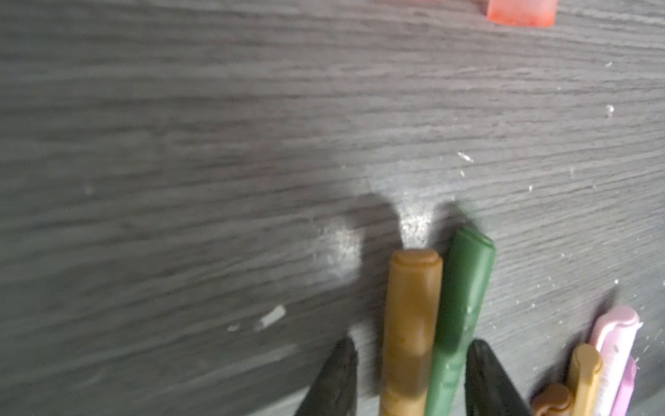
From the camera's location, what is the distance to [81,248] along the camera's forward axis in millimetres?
75

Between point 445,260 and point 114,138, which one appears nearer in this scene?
point 114,138

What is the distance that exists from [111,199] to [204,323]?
3.1 cm

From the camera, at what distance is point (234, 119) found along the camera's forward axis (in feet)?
0.23

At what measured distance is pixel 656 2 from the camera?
87 millimetres

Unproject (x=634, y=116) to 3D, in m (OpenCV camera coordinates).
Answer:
(0.108, -0.030, 0.103)

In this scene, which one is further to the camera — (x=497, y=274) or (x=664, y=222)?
(x=664, y=222)

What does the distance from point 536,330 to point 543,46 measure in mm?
104

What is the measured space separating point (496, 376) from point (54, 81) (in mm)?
96

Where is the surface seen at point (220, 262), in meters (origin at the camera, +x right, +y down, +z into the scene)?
(-0.023, 0.010, 0.083)

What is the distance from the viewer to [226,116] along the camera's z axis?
71 millimetres

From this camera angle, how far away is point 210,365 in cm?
9.3

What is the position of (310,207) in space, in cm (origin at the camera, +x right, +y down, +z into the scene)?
(-0.4, -0.1, 8.3)

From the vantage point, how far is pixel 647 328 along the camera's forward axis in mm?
169

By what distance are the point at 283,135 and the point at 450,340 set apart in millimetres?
70

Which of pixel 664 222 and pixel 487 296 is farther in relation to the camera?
pixel 664 222

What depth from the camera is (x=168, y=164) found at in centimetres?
7.2

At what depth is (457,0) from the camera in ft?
0.24

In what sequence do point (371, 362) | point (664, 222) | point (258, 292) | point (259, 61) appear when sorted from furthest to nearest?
point (664, 222), point (371, 362), point (258, 292), point (259, 61)

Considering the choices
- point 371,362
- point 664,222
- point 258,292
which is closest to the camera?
point 258,292

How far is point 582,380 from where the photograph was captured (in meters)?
0.14

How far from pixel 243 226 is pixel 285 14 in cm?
4.1

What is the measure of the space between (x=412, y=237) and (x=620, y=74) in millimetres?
86
